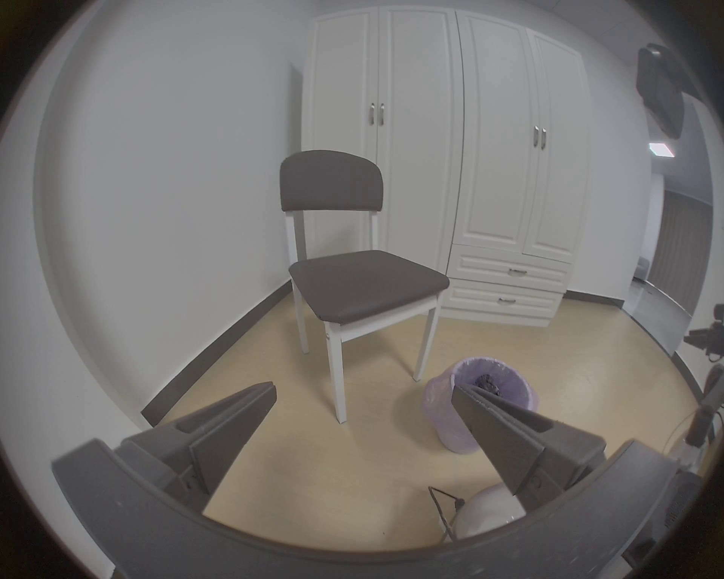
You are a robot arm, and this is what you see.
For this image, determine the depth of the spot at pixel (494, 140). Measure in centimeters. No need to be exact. Looks like 65 centimeters.
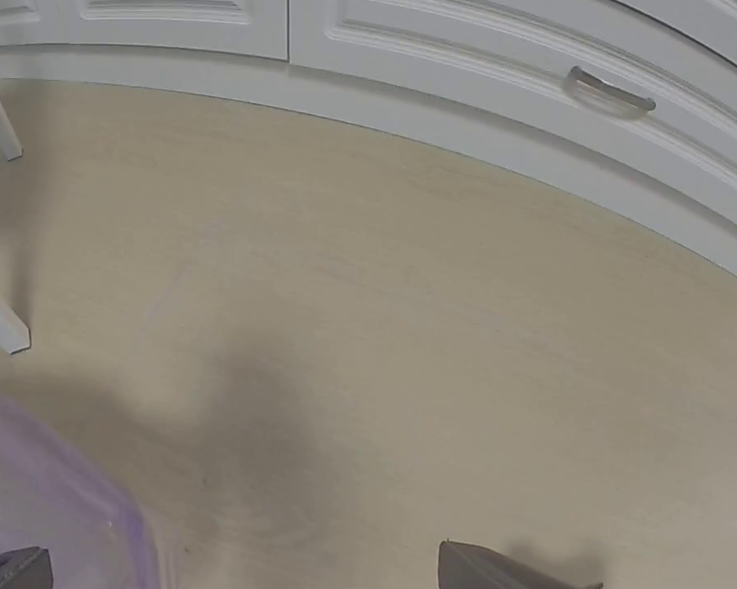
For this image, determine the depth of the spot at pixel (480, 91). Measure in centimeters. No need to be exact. Looks like 53 centimeters.
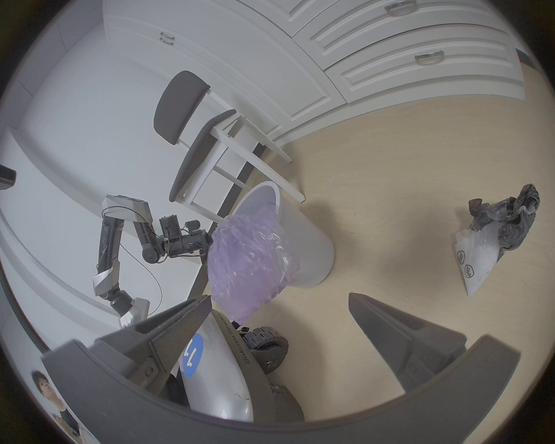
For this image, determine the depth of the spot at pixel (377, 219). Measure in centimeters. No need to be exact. Looks like 34 centimeters.
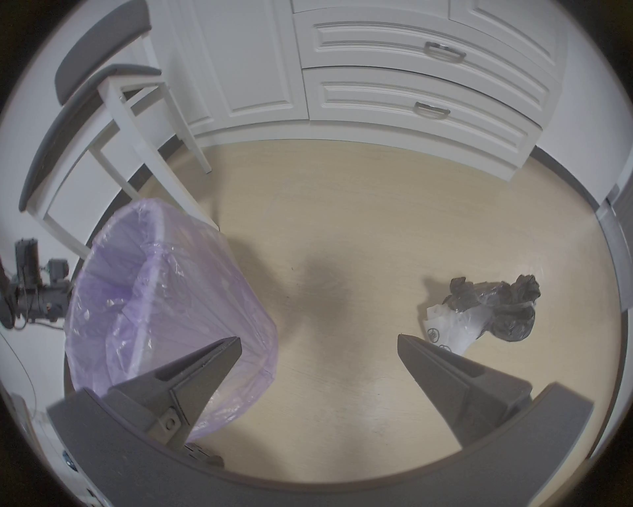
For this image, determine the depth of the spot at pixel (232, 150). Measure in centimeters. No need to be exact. Looks like 65 centimeters.
